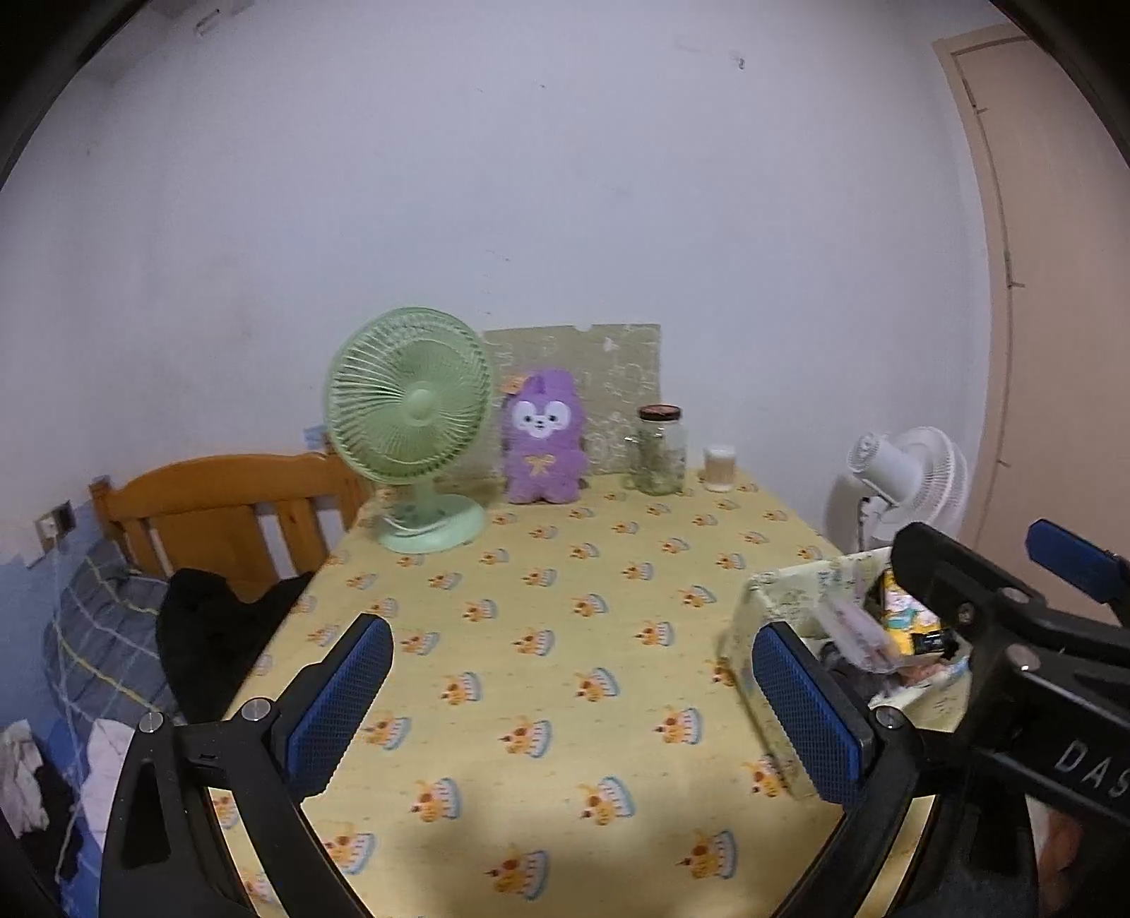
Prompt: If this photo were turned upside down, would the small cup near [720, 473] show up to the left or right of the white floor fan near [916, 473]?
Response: right

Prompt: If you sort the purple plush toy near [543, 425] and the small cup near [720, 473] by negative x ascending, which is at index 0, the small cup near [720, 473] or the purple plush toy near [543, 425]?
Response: the small cup

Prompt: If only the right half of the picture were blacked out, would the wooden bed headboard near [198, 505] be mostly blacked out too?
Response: no

